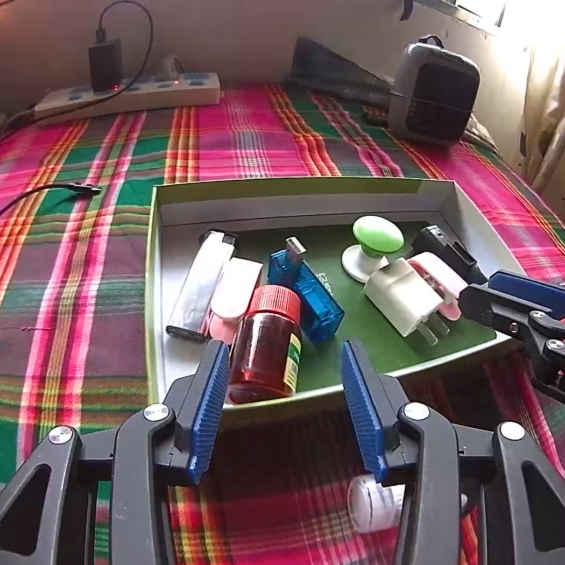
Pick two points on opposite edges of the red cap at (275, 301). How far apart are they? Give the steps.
Physical span ≈ 2.4 cm
Endpoints: (252, 298), (300, 306)
Span in the image = √((300 − 252)² + (306 − 298)²) = 49 px
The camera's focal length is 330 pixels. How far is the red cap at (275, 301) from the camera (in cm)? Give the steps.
Depth = focal length × physical span / span in the image = 330 × 2.4 / 49 = 16.2 cm
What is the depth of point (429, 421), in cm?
7.2
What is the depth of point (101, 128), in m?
0.33
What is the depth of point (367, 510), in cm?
10.2
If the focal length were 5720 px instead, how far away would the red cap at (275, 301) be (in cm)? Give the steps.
Depth = focal length × physical span / span in the image = 5720 × 2.4 / 49 = 280.2 cm
